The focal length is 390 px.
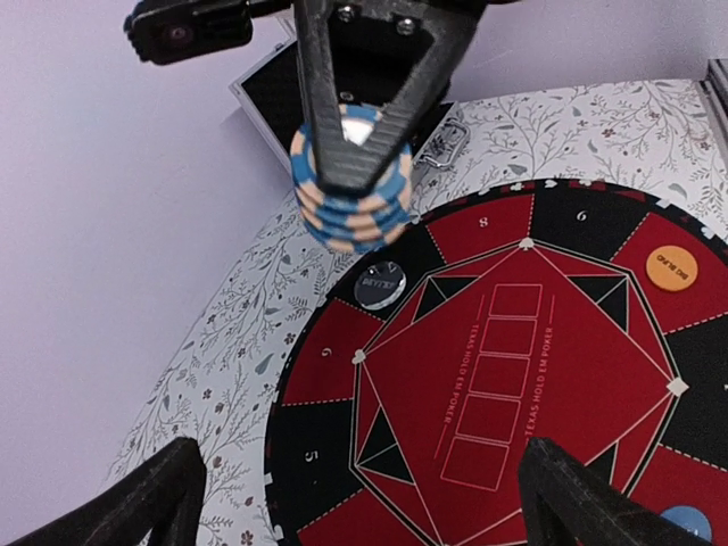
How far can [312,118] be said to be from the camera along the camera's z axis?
0.118 metres

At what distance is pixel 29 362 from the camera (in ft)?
1.267

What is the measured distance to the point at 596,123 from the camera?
425 millimetres

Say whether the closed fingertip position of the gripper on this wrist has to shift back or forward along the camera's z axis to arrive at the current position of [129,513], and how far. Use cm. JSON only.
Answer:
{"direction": "back", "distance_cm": 3.7}

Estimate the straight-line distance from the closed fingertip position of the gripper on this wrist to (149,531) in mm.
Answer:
58

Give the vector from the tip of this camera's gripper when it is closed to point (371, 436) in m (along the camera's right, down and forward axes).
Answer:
(0.009, 0.094, 0.222)

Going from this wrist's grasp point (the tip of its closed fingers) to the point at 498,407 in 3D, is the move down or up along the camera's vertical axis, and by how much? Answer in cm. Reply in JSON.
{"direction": "down", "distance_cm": 5.7}

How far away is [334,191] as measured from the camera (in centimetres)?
11.8

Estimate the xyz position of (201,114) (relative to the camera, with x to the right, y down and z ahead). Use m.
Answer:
(-0.265, -0.257, 0.579)

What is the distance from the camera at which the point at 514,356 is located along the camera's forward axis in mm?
297

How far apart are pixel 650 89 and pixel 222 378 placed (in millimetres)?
723

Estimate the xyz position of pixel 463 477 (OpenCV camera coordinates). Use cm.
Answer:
(7.6, 15.5, 25.2)

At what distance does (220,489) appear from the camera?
352 mm

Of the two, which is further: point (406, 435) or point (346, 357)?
point (346, 357)

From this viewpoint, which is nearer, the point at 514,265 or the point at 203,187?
the point at 514,265

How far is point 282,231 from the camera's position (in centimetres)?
64.1

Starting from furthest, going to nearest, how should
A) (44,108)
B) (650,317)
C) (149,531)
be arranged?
(44,108)
(650,317)
(149,531)

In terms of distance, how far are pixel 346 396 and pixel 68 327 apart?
40.5 cm

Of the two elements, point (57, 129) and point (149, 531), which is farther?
point (57, 129)

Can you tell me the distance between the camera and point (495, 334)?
1.051 feet

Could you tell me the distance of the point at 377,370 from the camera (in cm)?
36.0

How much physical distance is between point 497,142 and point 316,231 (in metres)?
0.459

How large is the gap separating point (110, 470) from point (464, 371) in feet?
1.792

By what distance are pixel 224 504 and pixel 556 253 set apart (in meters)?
0.418

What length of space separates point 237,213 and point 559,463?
647 millimetres

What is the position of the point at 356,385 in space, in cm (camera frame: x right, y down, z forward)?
(-0.4, 11.2, 36.0)

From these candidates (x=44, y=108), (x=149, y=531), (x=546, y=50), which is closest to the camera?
(x=149, y=531)
